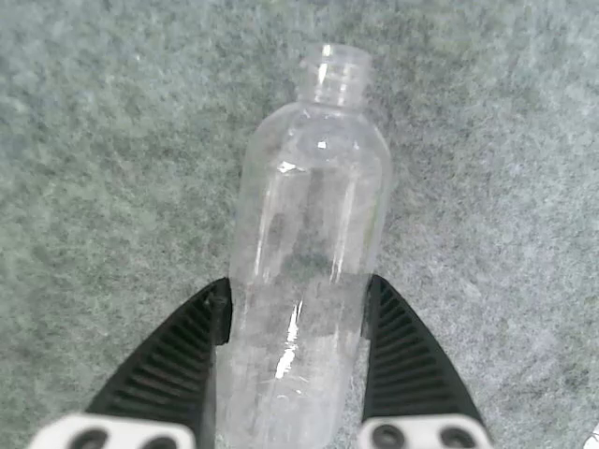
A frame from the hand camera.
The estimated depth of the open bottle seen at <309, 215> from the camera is 0.13 m.
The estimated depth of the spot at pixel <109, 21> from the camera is 0.12 m.
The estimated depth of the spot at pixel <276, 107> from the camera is 0.13 m.
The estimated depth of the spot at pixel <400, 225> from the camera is 0.15 m.
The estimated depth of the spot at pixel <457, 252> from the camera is 0.16 m.
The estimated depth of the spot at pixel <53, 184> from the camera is 0.13 m.
